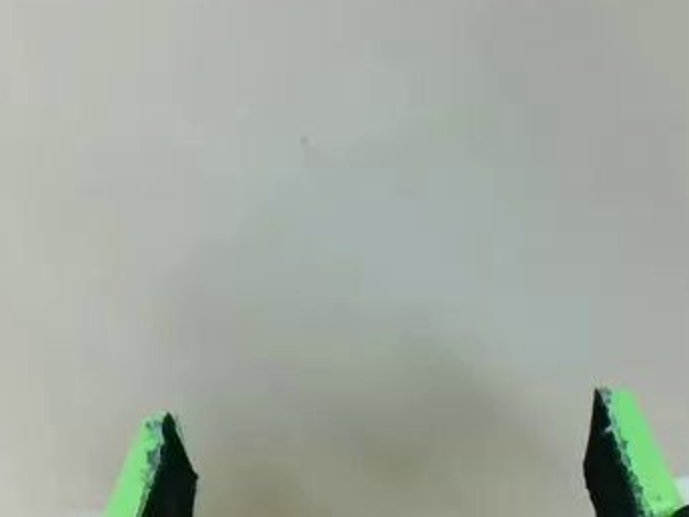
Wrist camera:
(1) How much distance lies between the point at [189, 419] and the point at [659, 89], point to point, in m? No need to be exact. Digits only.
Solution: 0.22
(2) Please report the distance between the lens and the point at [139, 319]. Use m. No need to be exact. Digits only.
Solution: 0.24
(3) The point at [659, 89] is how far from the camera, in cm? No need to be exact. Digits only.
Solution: 27
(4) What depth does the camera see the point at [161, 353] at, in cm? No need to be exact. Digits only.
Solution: 24
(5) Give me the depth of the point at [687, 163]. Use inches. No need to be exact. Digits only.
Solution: 11
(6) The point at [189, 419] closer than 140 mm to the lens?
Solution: No.
